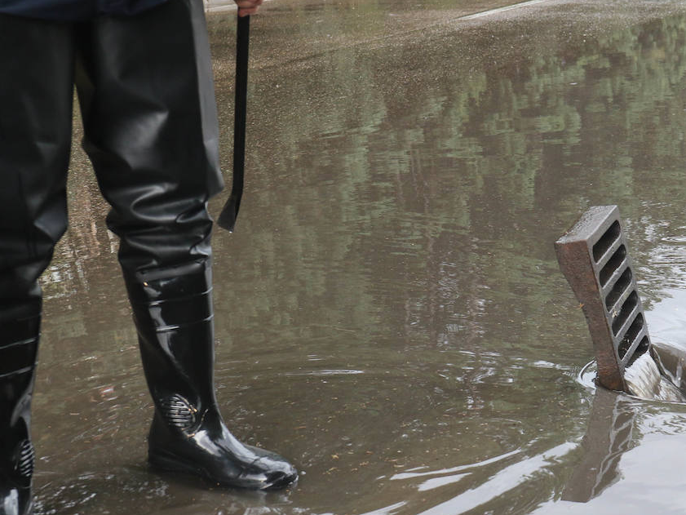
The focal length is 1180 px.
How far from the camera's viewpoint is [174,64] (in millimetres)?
2289

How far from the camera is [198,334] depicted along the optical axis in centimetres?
244

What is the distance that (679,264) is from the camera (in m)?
3.94

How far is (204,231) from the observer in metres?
2.43

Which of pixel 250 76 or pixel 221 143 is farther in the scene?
pixel 250 76

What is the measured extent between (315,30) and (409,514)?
9.59m

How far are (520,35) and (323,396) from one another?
7.68 m

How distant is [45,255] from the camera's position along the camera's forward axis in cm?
225

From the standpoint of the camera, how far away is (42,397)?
306cm

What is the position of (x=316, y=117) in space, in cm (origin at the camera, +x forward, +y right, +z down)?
(677, -15, -80)

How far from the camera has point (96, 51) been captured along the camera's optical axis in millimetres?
2218

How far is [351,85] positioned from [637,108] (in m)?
2.15

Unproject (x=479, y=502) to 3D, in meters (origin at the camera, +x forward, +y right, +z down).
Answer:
(2.37, 0.27, 0.49)

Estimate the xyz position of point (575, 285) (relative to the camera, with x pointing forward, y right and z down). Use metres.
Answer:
(2.86, 0.57, 0.07)

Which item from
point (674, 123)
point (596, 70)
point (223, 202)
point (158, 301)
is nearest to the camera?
point (158, 301)

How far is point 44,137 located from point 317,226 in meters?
2.42

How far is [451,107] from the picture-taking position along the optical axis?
688 centimetres

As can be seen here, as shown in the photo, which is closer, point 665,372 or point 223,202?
point 665,372

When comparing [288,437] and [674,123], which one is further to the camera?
[674,123]

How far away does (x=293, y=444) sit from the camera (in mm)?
2669

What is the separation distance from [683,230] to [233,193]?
2.21m

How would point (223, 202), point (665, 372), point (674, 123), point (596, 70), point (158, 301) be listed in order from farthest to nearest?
1. point (596, 70)
2. point (674, 123)
3. point (223, 202)
4. point (665, 372)
5. point (158, 301)

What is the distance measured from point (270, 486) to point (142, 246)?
1.80 feet
